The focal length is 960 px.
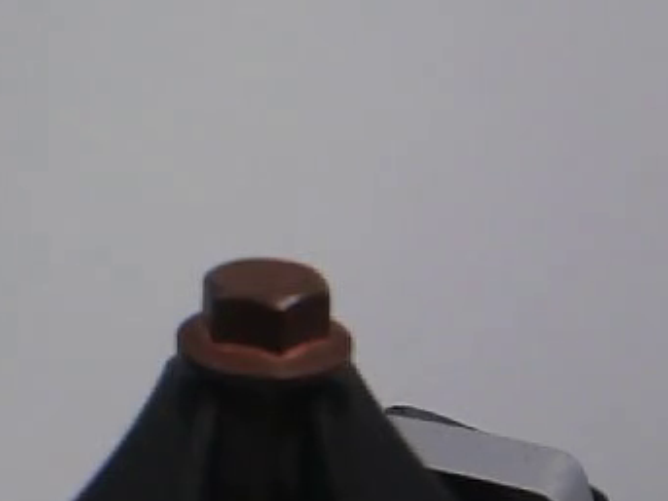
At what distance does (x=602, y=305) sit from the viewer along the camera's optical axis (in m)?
0.622

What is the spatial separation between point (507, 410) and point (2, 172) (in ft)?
1.199

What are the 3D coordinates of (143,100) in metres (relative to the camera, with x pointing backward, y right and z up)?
(-0.615, -0.124, 0.098)

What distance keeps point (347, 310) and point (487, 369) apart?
95mm

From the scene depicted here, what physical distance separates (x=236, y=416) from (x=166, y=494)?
19mm

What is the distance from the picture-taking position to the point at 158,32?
1.983 feet

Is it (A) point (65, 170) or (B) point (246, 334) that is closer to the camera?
(B) point (246, 334)

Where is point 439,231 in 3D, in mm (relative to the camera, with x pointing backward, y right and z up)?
(-620, 66, 13)

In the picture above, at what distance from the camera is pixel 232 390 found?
103 millimetres

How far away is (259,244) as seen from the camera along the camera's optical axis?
2.066 ft

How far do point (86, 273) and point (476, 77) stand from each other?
28.6 cm

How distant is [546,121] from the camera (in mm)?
600

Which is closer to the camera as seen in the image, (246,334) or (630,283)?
(246,334)

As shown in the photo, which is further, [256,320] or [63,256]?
[63,256]

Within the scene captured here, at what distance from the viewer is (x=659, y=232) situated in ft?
2.002

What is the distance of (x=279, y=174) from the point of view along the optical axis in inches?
24.37

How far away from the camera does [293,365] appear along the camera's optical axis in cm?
10.3

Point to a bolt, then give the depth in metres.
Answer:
[265,314], 0.103 metres
